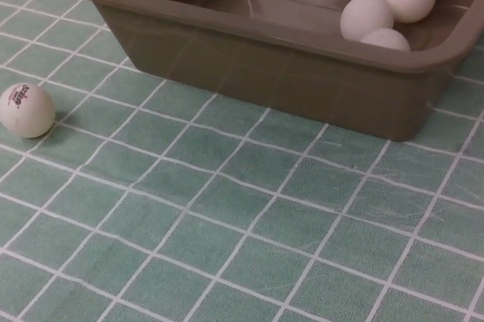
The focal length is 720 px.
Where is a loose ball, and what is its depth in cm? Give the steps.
Position in the image: (27, 111)
Endpoints: (27, 83), (27, 138)
Span in the image = 138 - 83 = 55 px
Physical span ≈ 4.2 cm
Depth = focal length * physical span / span in the image = 720 * 4.2 / 55 = 55.0 cm
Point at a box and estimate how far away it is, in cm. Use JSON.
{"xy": [273, 41], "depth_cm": 45.7}
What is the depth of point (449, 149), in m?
0.498
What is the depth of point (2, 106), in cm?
55.2
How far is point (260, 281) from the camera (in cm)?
44.7
